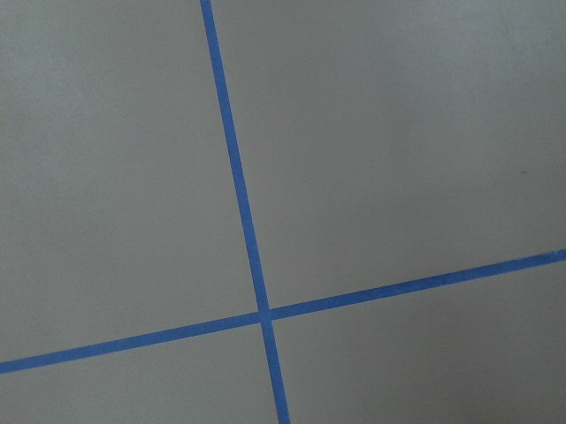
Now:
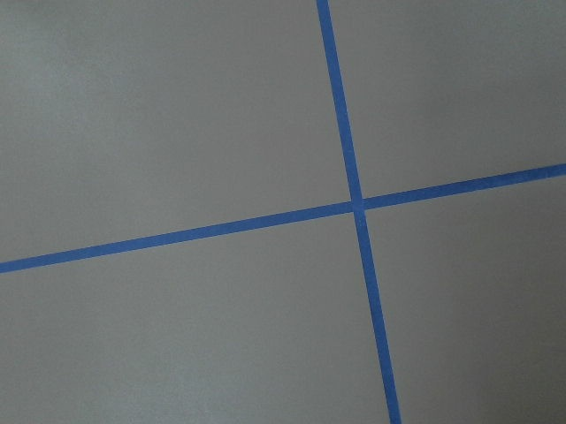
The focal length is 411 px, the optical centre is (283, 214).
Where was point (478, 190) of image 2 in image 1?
[377, 298]
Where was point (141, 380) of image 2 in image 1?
out of view
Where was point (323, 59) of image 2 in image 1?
[229, 177]
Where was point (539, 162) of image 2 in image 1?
[432, 271]
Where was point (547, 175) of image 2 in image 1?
[440, 283]
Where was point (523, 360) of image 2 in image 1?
out of view
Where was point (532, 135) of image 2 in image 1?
[423, 246]
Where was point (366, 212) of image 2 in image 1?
[273, 322]
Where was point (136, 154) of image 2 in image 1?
[44, 267]
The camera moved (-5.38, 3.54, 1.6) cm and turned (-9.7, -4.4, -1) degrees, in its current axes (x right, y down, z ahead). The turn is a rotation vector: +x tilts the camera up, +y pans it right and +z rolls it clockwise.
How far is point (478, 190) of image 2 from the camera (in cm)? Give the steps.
Match in image 1: (377, 298)
Lens distortion: small
Without the rotation = (377, 298) rotated by (9.7, 4.4, 1) degrees = (408, 230)
Parallax in x = 408 - 478 = -70 px
Pixels from centre = 408 - 283 = 125 px
Depth = (focal length * move right - pixels from centre * move ahead) / parallax = (411 * (-5.38) - 125 * 1.6) / (-70) = (-2211.18 - 200) / (-70) = -2411.18 / (-70) = 34.4 cm
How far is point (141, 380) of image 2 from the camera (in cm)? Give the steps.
Match in image 1: out of view, so can't triangulate
Depth: about 38.4 cm
